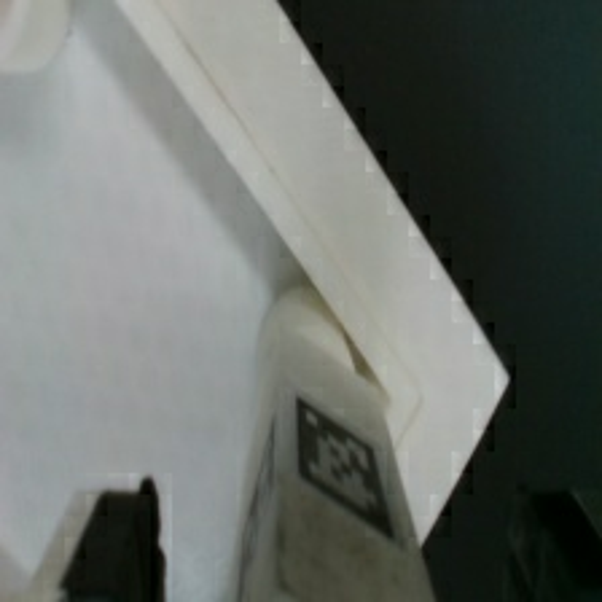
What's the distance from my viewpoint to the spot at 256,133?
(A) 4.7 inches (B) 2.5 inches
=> A
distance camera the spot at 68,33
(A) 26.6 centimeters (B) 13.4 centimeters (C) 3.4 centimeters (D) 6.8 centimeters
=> B
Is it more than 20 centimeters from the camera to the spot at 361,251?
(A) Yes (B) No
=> B
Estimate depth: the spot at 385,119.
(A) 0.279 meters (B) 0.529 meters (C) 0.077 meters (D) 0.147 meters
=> D
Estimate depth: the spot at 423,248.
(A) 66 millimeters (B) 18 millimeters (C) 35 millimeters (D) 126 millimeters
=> D
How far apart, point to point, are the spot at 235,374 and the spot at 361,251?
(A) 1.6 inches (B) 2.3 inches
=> B
